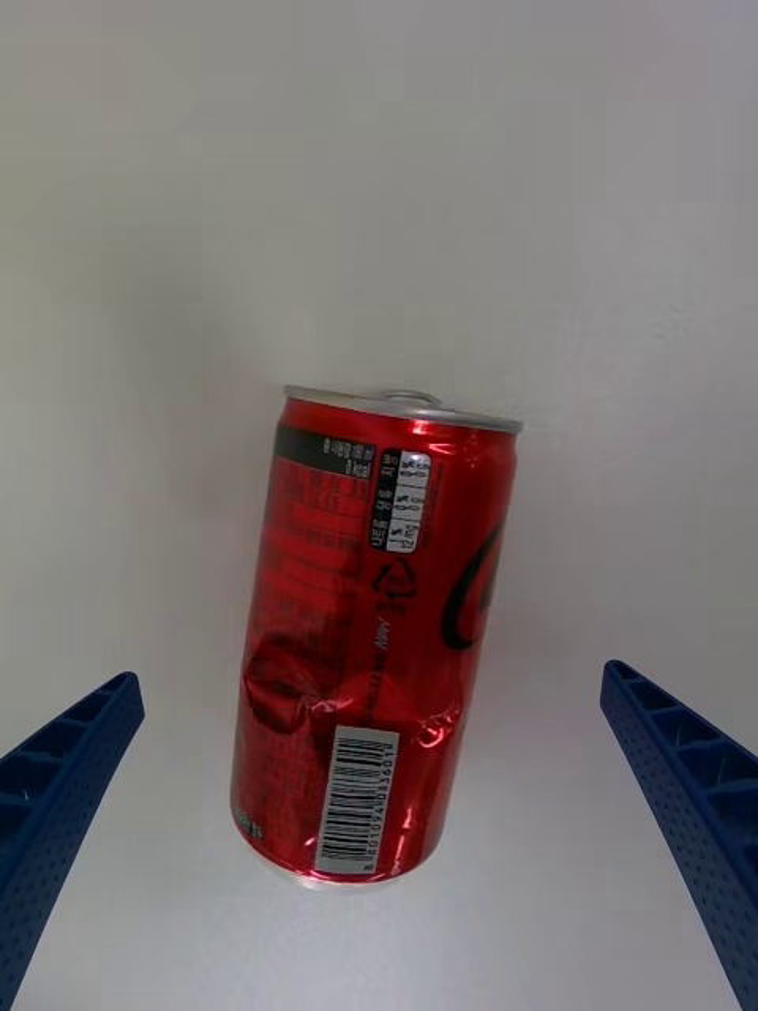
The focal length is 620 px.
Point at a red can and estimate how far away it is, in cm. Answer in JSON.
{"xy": [371, 632], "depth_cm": 12.0}
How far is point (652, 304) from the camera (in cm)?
15.3
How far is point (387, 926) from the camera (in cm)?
18.4
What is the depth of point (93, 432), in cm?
16.7
